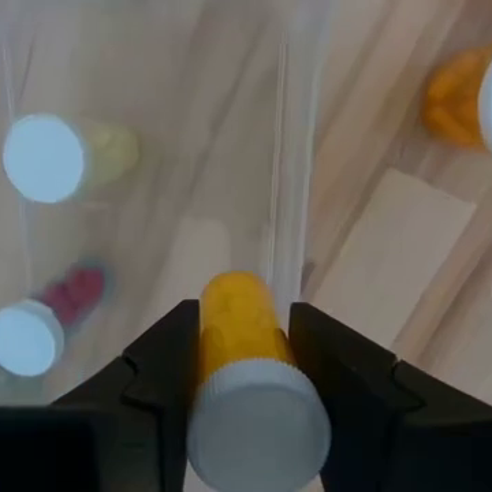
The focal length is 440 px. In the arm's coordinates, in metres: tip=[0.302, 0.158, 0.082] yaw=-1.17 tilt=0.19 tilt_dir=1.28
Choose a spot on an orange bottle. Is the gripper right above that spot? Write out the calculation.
Orange bottle: pixel (242, 362)
Spot straight below the gripper: (253, 327)
Offset right in the image ≈ 0.000 m
Offset up in the image ≈ 0.008 m, after correcting for the viewing angle (in raw pixels, the point is below the landing spot)
Image right, in the arm's axes = (cos(yaw), sin(yaw)) = (cos(-1.17), sin(-1.17)) = (0.390, -0.921)
Image up, in the arm's axes = (-sin(yaw), cos(yaw)) = (0.921, 0.390)
Move = offset right * image right + offset up * image up = 0.000 * (0.390, -0.921) + 0.008 * (0.921, 0.390) = (0.007, 0.003) m
Target = tip + move = (0.302, 0.158) + (0.007, 0.003) = (0.309, 0.161) m
Distance to move = sqrt(0.007^2 + 0.003^2) = 0.008 m
Lined up (within 0.02 m)? 0.008 < 0.02, so yes
